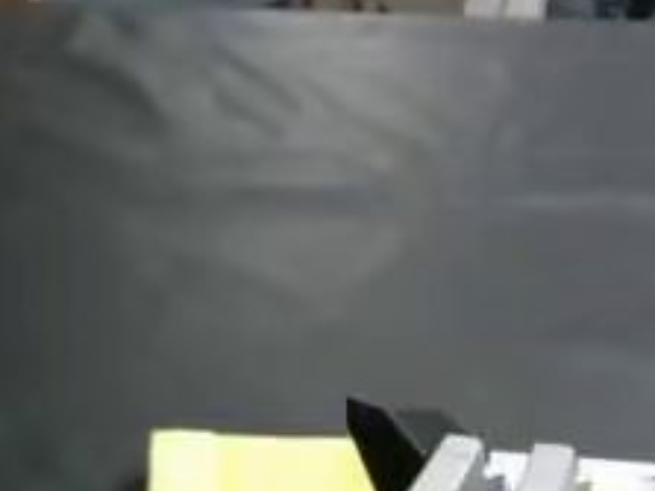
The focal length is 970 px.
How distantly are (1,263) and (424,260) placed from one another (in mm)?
157

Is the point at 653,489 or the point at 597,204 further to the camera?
the point at 597,204

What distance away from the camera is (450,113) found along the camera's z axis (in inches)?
18.82

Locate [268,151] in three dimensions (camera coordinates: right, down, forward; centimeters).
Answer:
(-2.7, -4.2, 42.8)

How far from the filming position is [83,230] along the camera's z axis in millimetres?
363

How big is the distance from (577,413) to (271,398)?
0.310ft

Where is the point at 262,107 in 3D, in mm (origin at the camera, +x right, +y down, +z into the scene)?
(-32, -66, 461)

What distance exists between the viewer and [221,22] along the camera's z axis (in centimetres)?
53.5

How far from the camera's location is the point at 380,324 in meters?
0.342

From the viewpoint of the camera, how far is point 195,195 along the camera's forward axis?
39.2cm

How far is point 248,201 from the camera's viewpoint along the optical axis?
39.5 cm

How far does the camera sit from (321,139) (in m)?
0.444

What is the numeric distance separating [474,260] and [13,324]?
0.568 feet

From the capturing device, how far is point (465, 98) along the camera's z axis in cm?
49.5

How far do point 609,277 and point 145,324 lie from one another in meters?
0.175

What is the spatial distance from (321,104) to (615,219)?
0.141 m

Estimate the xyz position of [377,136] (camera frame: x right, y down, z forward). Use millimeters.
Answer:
(21, -50, 450)

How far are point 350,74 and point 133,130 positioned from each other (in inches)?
5.05

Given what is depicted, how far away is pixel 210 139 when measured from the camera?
43.1 centimetres
